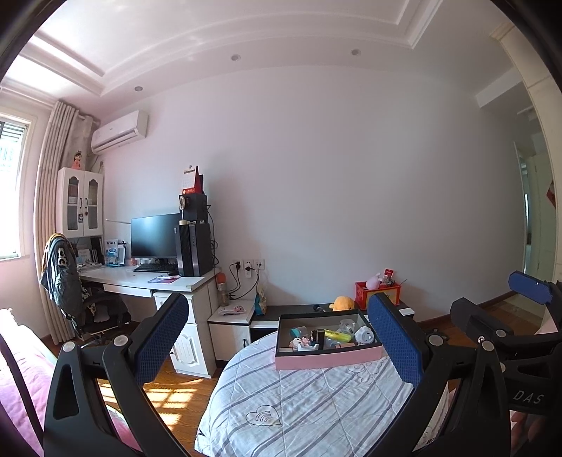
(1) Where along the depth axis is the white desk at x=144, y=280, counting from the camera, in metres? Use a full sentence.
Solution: From the lens, the white desk at x=144, y=280 is about 1.335 metres away.
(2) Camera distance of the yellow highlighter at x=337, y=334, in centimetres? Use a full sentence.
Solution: The z-distance from the camera to the yellow highlighter at x=337, y=334 is 55.3 centimetres.
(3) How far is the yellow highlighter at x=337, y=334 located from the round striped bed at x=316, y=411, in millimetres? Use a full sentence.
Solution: The direct distance between the yellow highlighter at x=337, y=334 and the round striped bed at x=316, y=411 works out to 263 millimetres.
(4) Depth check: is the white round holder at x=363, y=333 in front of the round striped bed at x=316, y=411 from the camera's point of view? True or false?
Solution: false
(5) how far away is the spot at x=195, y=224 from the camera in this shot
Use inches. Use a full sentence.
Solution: Measured from the camera, the spot at x=195, y=224 is 56.3 inches away.
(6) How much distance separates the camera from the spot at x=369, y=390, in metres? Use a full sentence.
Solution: The spot at x=369, y=390 has a depth from the camera of 0.352 metres.
